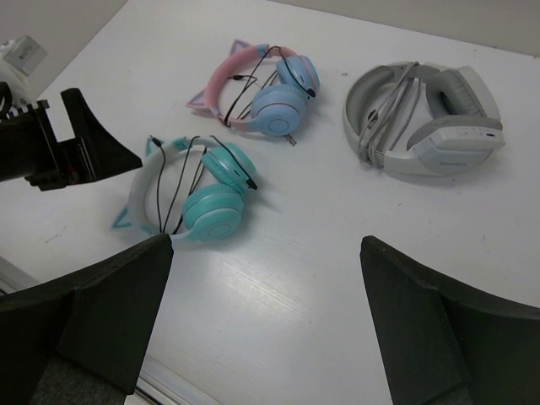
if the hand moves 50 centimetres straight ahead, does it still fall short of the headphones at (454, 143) No.
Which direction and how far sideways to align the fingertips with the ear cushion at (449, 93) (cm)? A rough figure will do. Right by 24 centimetres.
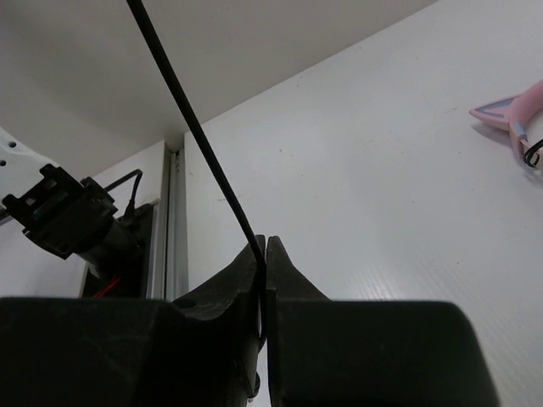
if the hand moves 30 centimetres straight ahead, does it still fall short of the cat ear No.
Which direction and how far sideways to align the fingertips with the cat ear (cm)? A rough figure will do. Right by 23 centimetres.
